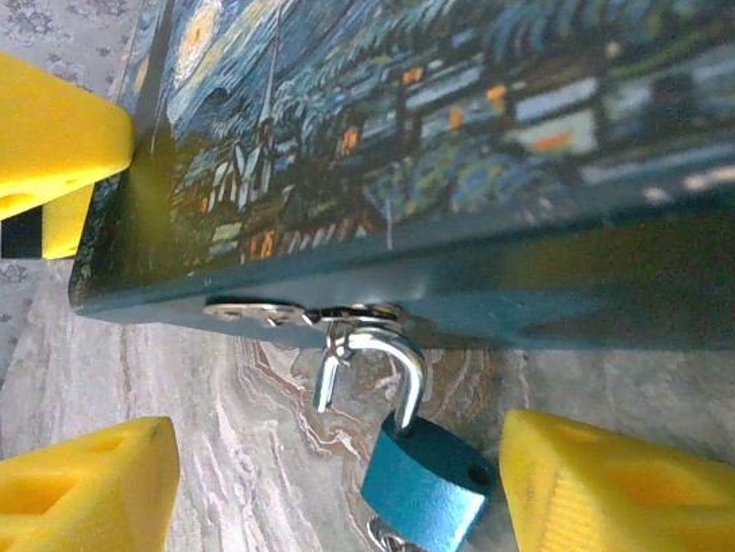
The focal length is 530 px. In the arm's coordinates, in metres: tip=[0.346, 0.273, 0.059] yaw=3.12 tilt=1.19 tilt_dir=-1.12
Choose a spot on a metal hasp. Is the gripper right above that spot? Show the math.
Metal hasp: pixel (305, 313)
Going straight down, the gripper lands at: (416, 449)
Gap right in the picture ≈ 0.009 m (measured parallel to the ground, though from here the point appears left of the landing spot)
Gap up in the picture ≈ 0.017 m
Picture right, in the arm's axes = (cos(yaw), sin(yaw)) = (cos(3.12), sin(3.12)) = (-1.000, 0.022)
Picture up, in the arm's axes = (-sin(yaw), cos(yaw)) = (-0.022, -1.000)
Move = gap right × picture right + gap up × picture up = 0.009 × (-1.000, 0.022) + 0.017 × (-0.022, -1.000) = (-0.009, -0.017) m
Goal = tip + move = (0.346, 0.273) + (-0.009, -0.017) = (0.337, 0.256) m
Distance to move = √((-0.009)² + (-0.017)²) = 0.019 m
Lined up (within 0.02 m)? 0.019 < 0.02, so yes
